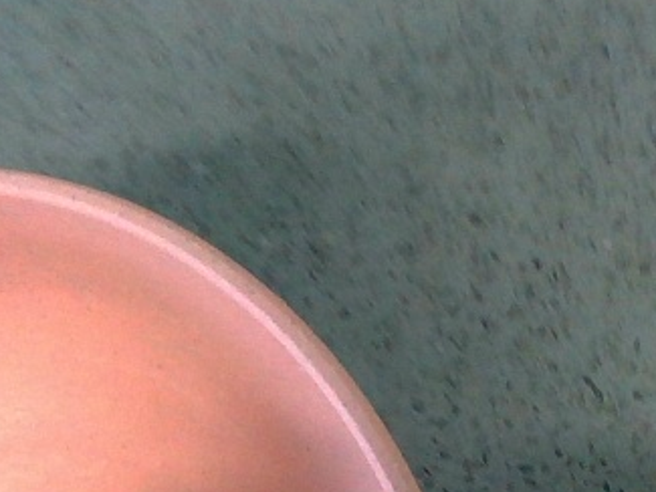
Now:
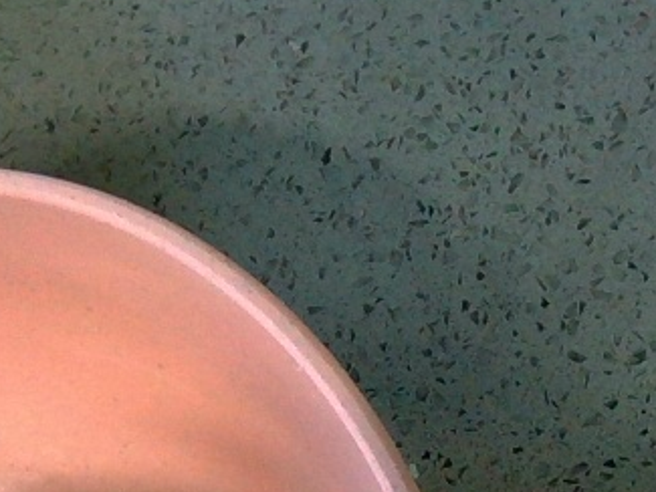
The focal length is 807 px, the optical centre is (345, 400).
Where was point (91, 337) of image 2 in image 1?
moved
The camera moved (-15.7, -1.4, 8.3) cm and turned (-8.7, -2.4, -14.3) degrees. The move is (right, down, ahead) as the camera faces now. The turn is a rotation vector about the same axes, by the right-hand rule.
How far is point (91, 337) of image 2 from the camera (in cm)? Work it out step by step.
In image 1: it moved, so can't triangulate
Estimated depth ≈ 11.9 cm
